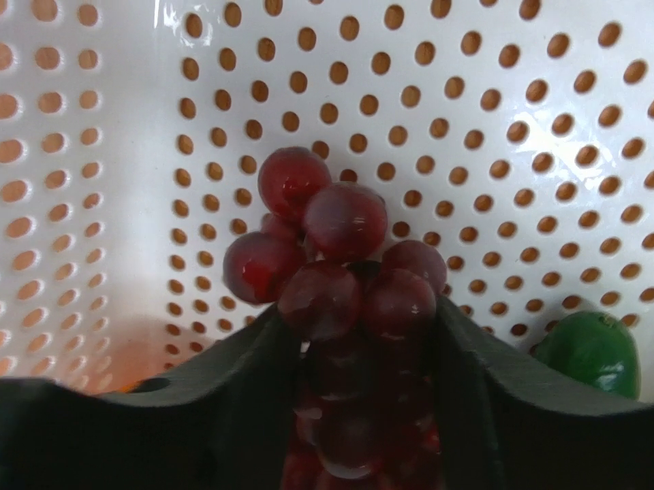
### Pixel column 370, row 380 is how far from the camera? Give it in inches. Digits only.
4.7

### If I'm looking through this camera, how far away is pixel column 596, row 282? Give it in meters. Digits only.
0.138

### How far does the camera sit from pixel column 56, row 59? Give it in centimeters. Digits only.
11.4

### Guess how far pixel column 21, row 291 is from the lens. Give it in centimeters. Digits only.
13.6

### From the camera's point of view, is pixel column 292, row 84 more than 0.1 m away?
Yes.

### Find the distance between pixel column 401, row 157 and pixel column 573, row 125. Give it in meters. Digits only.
0.049

